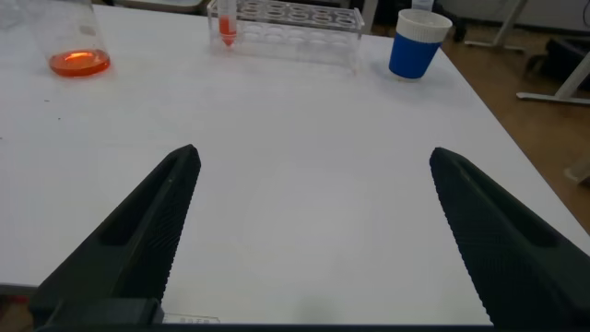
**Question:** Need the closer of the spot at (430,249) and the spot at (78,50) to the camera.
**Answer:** The spot at (430,249), it seems.

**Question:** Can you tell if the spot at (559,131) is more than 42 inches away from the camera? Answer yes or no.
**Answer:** Yes

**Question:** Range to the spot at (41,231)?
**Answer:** It's about 9.5 inches away.

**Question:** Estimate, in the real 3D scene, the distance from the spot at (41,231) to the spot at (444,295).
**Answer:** Close to 12.9 inches.

